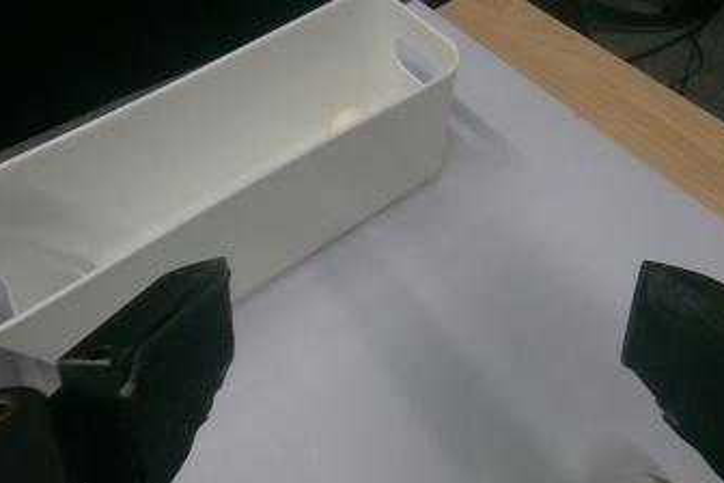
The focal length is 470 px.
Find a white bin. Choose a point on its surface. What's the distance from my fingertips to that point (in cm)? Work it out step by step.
Where the fingertips would meet: at (417, 285), depth ~ 11.2 cm
White bin: at (255, 156), depth ~ 33.6 cm
Forward = object depth - fingertip depth = 33.6 - 11.2 = 22.4 cm
Right of the fingertips ~ -9.9 cm
Down from the fingertips ~ -7.9 cm
Total distance = sqrt(forward**2 + right**2 + down**2) = sqrt(22.4**2 + (-9.9)**2 + (-7.9)**2) = 25.7 cm
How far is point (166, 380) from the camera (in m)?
0.067
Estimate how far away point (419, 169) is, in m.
0.308
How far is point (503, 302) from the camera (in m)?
0.285
